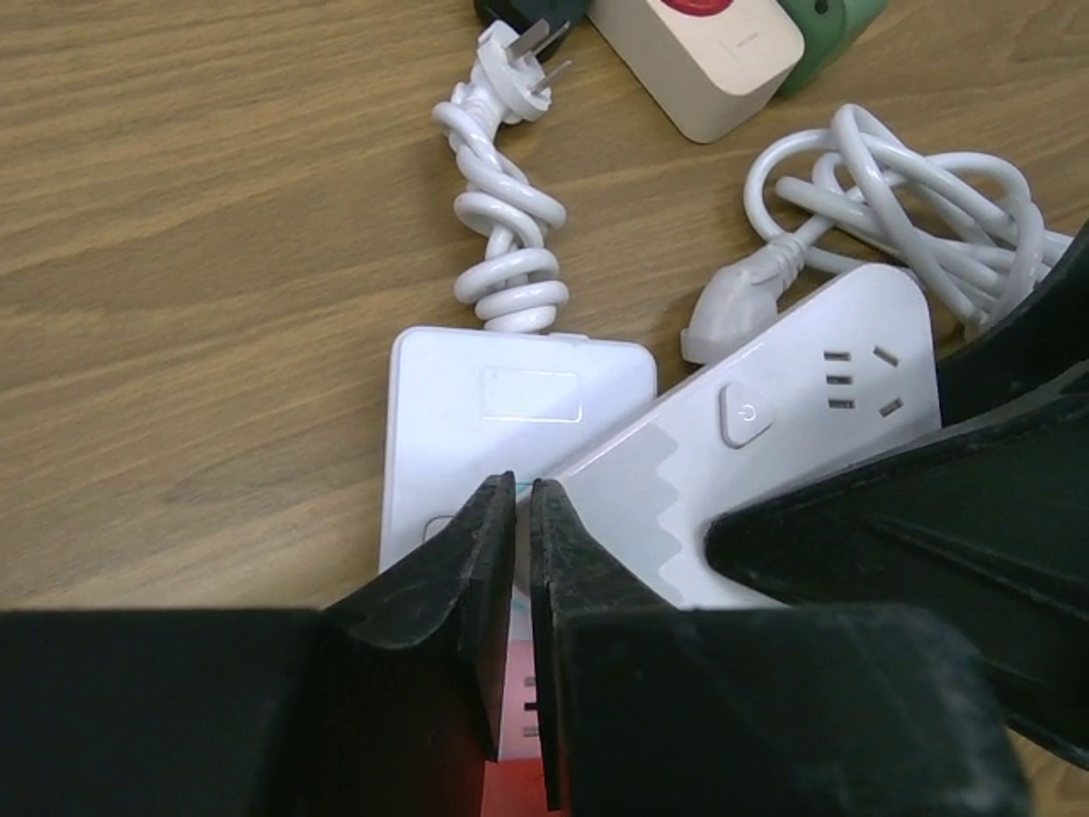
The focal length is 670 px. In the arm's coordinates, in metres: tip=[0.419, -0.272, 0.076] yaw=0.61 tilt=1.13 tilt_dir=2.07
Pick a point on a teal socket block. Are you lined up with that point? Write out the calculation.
Teal socket block: pixel (829, 24)
Spot straight below the gripper: (488, 515)
Error right in the picture: about 0.113 m
Error up in the picture: about 0.169 m
Picture right, in the arm's axes = (cos(yaw), sin(yaw)) = (cos(0.61), sin(0.61)) = (0.820, 0.573)
Picture up, in the arm's axes = (-sin(yaw), cos(yaw)) = (-0.573, 0.820)
Move = error right * picture right + error up * picture up = 0.113 * (0.820, 0.573) + 0.169 * (-0.573, 0.820) = (-0.004, 0.203) m
Target = tip + move = (0.419, -0.272) + (-0.004, 0.203) = (0.415, -0.069) m
Length of the move = sqrt((-0.004)^2 + 0.203^2) = 0.203 m
Lined up (within 0.02 m)? 0.203 >= 0.02, so no
